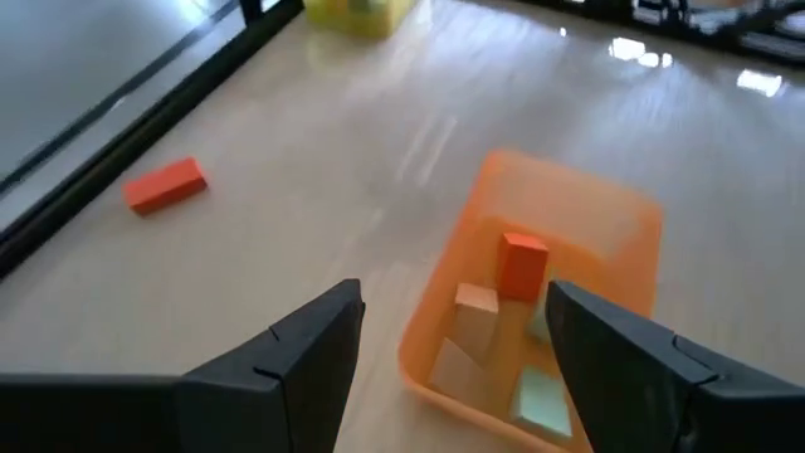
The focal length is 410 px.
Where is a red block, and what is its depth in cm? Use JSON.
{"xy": [523, 251], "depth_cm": 30.1}
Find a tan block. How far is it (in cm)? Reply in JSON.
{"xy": [473, 322], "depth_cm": 27.3}
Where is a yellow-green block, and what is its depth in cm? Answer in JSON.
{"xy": [537, 404], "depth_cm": 23.6}
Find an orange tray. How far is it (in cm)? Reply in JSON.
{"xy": [596, 222], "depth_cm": 31.8}
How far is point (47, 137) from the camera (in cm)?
153.1
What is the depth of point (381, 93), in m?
0.437
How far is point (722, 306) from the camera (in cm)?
31.2
